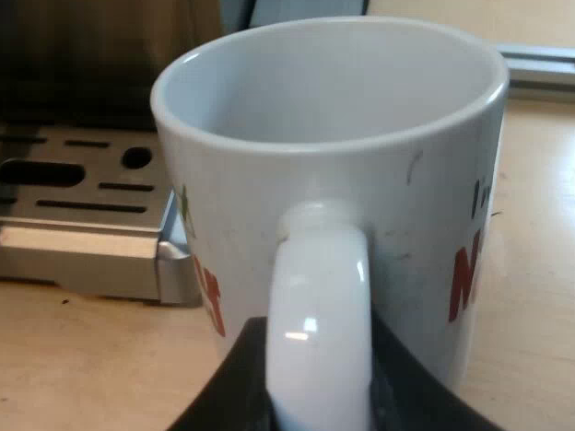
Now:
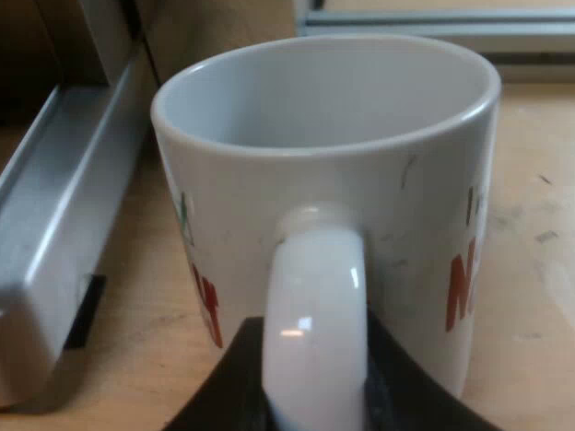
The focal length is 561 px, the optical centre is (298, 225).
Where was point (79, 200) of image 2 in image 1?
hidden
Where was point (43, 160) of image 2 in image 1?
hidden
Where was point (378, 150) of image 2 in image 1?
moved
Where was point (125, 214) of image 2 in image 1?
hidden
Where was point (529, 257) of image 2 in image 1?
[488, 228]
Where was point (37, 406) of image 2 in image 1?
[193, 305]
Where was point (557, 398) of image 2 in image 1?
[492, 314]
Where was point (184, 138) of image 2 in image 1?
moved
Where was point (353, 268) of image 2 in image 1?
moved
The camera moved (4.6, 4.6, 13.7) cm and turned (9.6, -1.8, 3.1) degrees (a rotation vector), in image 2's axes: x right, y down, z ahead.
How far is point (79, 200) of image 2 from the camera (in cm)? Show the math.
Same point in image 1: hidden, so can't triangulate
Depth by eye: about 21.9 cm
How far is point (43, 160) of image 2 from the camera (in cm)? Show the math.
Same point in image 1: hidden, so can't triangulate
Depth by eye: about 22.5 cm
